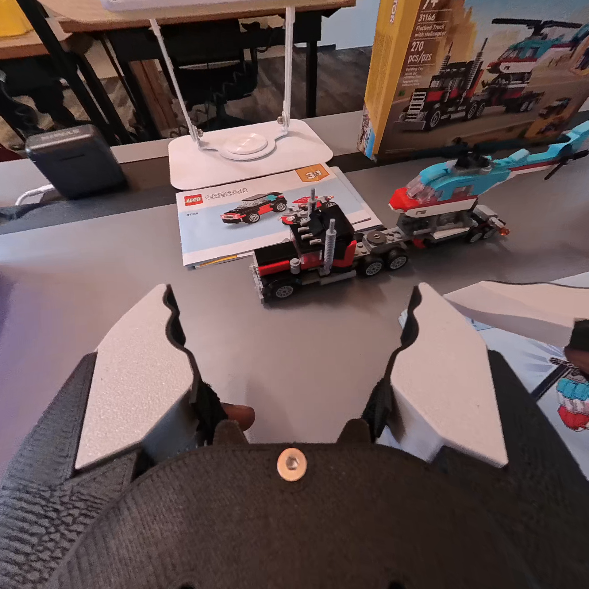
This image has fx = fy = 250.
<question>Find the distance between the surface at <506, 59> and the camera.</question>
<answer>Approximately 0.268 m.</answer>
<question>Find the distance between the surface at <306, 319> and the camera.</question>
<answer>Approximately 0.200 m.</answer>
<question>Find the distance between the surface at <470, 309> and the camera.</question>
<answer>Approximately 0.131 m.</answer>
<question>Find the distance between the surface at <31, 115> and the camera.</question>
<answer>Approximately 1.617 m.</answer>
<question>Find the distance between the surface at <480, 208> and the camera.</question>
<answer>Approximately 0.236 m.</answer>
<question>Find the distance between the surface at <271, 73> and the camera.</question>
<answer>Approximately 3.001 m.</answer>
